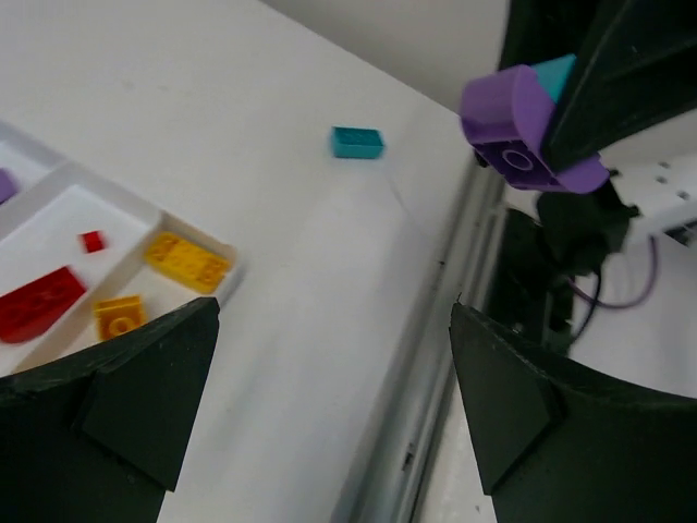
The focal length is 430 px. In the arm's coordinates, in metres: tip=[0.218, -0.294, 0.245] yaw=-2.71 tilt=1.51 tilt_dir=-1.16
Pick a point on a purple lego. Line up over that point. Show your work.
Purple lego: at (506, 109)
Spot straight below the gripper: (250, 453)
Gap right in the image ≈ 0.049 m
Gap up in the image ≈ 0.063 m
Image right, in the arm's axes = (cos(yaw), sin(yaw)) = (cos(-2.71), sin(-2.71)) = (-0.908, -0.418)
Image up, in the arm's axes = (-sin(yaw), cos(yaw)) = (0.418, -0.908)
Move = gap right × image right + gap up × image up = 0.049 × (-0.908, -0.418) + 0.063 × (0.418, -0.908) = (-0.018, -0.078) m
New position = tip + move = (0.218, -0.294) + (-0.018, -0.078) = (0.200, -0.372) m
Length of the move = √((-0.018)² + (-0.078)²) = 0.080 m
Lined up before moving (within 0.02 m)? 0.080 ≥ 0.02, so no
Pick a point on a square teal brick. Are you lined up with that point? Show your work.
Square teal brick: at (352, 142)
Spot straight below the gripper: (250, 453)
Gap right in the image ≈ 0.070 m
Gap up in the image ≈ 0.355 m
Image right, in the arm's axes = (cos(yaw), sin(yaw)) = (cos(-2.71), sin(-2.71)) = (-0.908, -0.418)
Image up, in the arm's axes = (-sin(yaw), cos(yaw)) = (0.418, -0.908)
Move = gap right × image right + gap up × image up = 0.070 × (-0.908, -0.418) + 0.355 × (0.418, -0.908) = (0.085, -0.352) m
New position = tip + move = (0.218, -0.294) + (0.085, -0.352) = (0.303, -0.646) m
Length of the move = √(0.085² + (-0.352)²) = 0.362 m
Lined up (within 0.02 m)? 0.362 ≥ 0.02, so no
